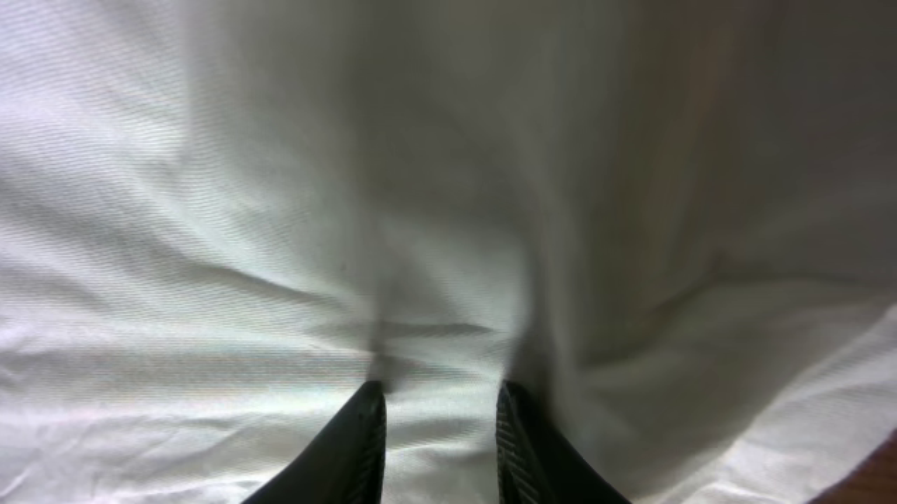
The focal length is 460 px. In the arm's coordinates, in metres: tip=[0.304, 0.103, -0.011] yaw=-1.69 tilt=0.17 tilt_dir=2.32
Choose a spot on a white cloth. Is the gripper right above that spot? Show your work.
White cloth: at (316, 177)
Going straight down, the gripper lands at: (445, 404)
Gap right in the picture ≈ -0.020 m
Gap up in the picture ≈ 0.052 m
Picture right, in the arm's axes = (cos(yaw), sin(yaw)) = (cos(-1.69), sin(-1.69)) = (-0.119, -0.993)
Picture up, in the arm's axes = (-sin(yaw), cos(yaw)) = (0.993, -0.119)
Move = gap right × picture right + gap up × picture up = -0.020 × (-0.119, -0.993) + 0.052 × (0.993, -0.119) = (0.054, 0.014) m
Goal = tip + move = (0.304, 0.103) + (0.054, 0.014) = (0.358, 0.117) m
Distance to move = √(0.054² + 0.014²) = 0.056 m
Lined up (within 0.02 m)? 0.056 ≥ 0.02, so no
